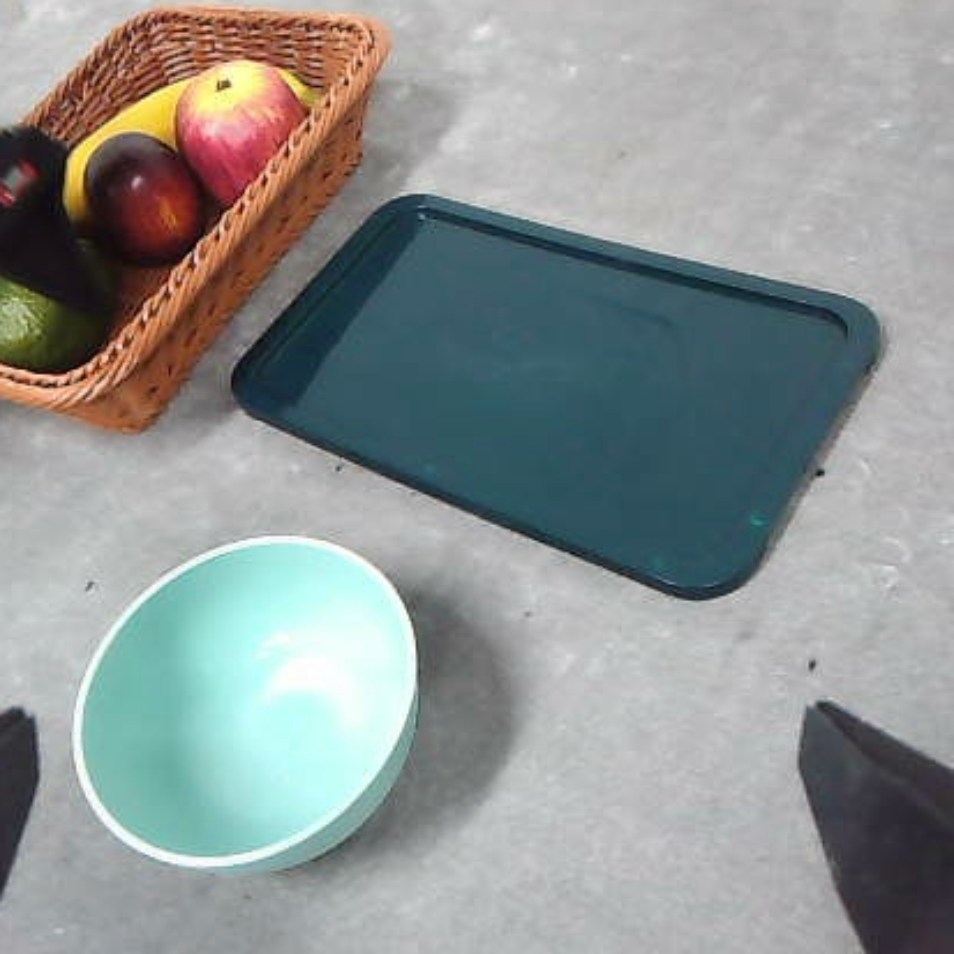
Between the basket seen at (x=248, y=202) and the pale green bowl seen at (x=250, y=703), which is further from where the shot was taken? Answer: basket
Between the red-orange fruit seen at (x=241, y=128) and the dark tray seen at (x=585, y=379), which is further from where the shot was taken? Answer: red-orange fruit
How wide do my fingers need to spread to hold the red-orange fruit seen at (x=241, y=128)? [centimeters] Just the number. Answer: 6.9
